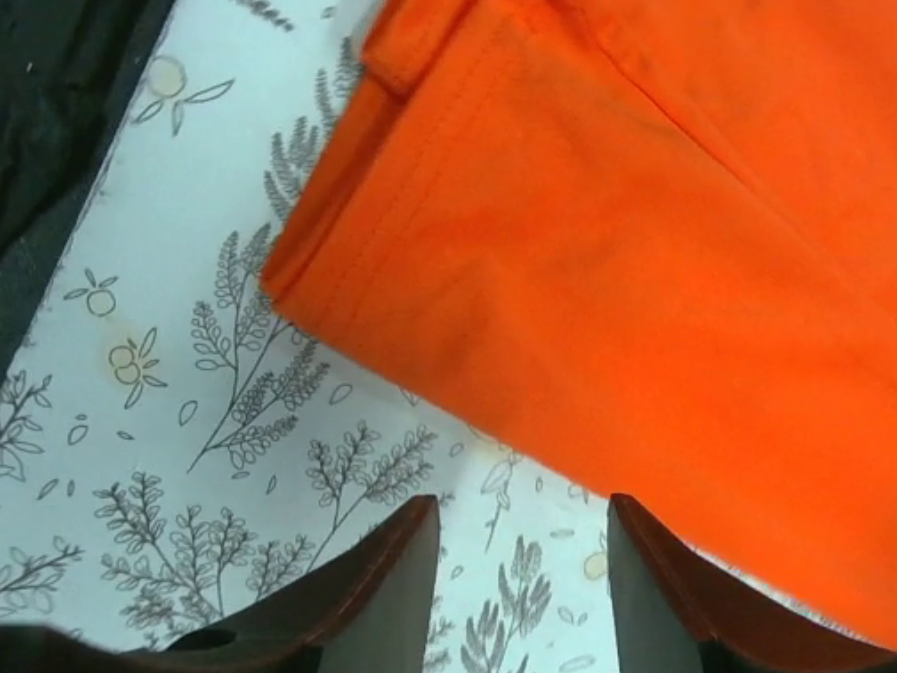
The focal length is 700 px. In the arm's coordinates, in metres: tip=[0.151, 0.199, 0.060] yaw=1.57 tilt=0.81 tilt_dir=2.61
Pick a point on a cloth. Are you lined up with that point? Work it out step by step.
Cloth: pixel (718, 248)
Spot straight below the gripper: (431, 454)
Gap right in the picture ~ 0.085 m
Gap up in the picture ~ 0.058 m
Picture right, in the arm's axes = (cos(yaw), sin(yaw)) = (cos(1.57), sin(1.57)) = (0.001, 1.000)
Picture up, in the arm's axes = (-sin(yaw), cos(yaw)) = (-1.000, 0.001)
Move = gap right * picture right + gap up * picture up = 0.085 * (0.001, 1.000) + 0.058 * (-1.000, 0.001) = (-0.058, 0.085) m
New position = tip + move = (0.151, 0.199) + (-0.058, 0.085) = (0.093, 0.284) m
Distance to move = sqrt((-0.058)**2 + 0.085**2) = 0.103 m
Lined up (within 0.02 m)? 0.103 >= 0.02, so no
